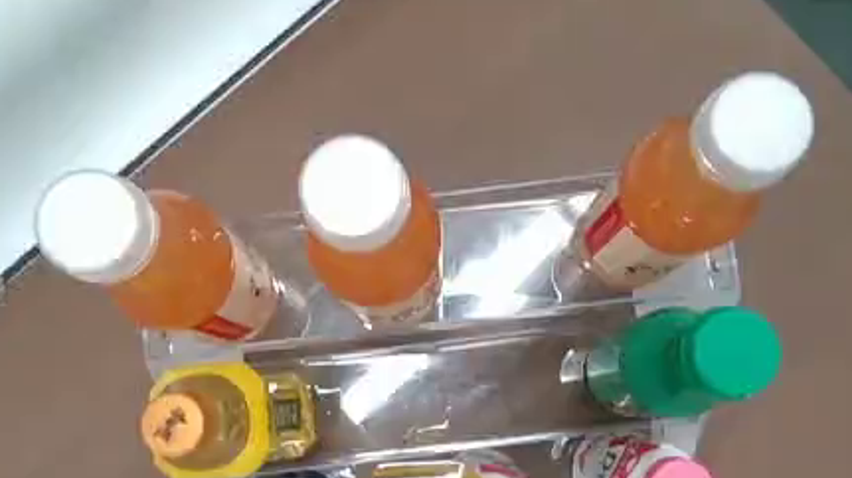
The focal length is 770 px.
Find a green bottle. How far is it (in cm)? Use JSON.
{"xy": [679, 362], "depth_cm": 37.9}
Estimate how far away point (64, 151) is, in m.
0.666
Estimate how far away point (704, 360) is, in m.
0.355
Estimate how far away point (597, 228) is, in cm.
41.5
